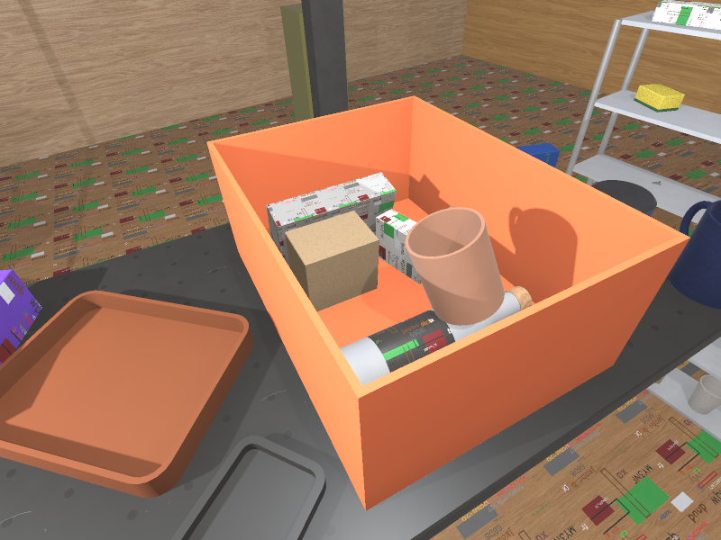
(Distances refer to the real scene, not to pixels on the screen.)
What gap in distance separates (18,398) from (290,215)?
1.138 ft

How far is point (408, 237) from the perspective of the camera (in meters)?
0.389

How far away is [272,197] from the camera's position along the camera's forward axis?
584 mm

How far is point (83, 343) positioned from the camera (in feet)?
1.600

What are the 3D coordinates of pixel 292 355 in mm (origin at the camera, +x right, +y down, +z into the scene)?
(-72, 90, 441)

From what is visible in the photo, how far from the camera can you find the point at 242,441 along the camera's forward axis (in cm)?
37.9

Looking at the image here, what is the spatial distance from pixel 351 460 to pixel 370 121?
44.6 cm

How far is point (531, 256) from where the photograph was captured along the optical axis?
0.490 metres

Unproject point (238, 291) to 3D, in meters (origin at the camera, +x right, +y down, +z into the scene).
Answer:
(-0.162, 0.028, 0.551)

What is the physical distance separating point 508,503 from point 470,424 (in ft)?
3.335

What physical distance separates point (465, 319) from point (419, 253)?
7.7 centimetres

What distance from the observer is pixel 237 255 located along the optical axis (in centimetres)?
60.9

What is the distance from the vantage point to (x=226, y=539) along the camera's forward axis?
32.9 cm

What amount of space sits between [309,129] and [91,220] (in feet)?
7.478

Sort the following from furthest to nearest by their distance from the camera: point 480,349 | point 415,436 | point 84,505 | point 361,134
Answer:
point 361,134, point 84,505, point 415,436, point 480,349

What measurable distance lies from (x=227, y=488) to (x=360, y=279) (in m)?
0.261

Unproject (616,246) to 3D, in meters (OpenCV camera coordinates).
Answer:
(0.238, -0.022, 0.387)

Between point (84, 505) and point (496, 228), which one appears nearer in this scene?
point (84, 505)

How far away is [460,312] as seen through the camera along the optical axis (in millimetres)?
387

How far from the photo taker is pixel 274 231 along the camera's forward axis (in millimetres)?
526

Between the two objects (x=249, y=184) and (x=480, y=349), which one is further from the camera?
(x=249, y=184)

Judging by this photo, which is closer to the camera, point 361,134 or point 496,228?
point 496,228

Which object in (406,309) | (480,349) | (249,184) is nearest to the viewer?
(480,349)
